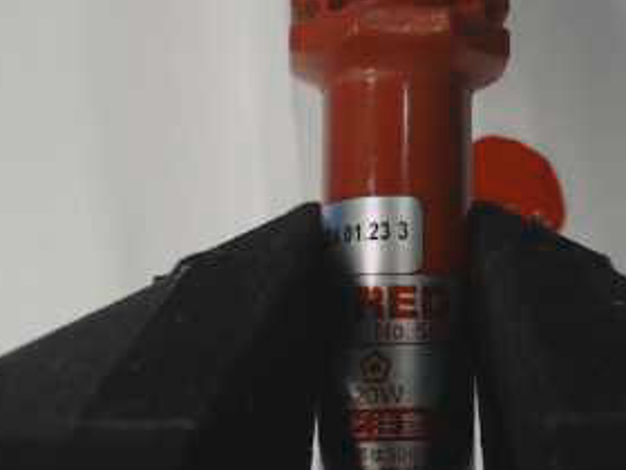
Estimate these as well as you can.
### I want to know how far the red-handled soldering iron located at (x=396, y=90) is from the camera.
The red-handled soldering iron located at (x=396, y=90) sits about 15.2 centimeters away.

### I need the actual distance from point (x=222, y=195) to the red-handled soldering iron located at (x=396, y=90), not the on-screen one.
The distance is about 7.1 centimeters.

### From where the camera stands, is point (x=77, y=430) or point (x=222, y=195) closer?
Going with point (x=77, y=430).

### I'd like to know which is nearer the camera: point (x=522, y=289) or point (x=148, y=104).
That would be point (x=522, y=289).

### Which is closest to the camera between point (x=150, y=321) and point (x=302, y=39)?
Point (x=150, y=321) is in front.

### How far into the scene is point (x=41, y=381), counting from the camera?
It's about 9.4 centimeters away.

